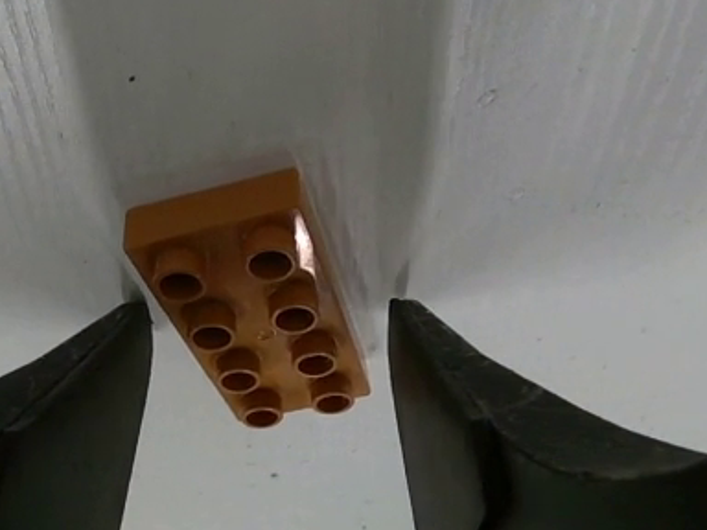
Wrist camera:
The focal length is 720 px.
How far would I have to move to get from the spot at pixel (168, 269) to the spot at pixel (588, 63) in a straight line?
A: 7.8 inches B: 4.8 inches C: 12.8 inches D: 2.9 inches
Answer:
D: 2.9 inches
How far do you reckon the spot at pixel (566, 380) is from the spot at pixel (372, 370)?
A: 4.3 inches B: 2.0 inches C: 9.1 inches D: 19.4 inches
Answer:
B: 2.0 inches
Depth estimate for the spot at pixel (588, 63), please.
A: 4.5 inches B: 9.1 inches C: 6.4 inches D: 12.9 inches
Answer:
A: 4.5 inches
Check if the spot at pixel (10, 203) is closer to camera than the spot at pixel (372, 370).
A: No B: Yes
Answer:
B: Yes
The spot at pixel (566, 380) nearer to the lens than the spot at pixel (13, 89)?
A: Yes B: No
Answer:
B: No
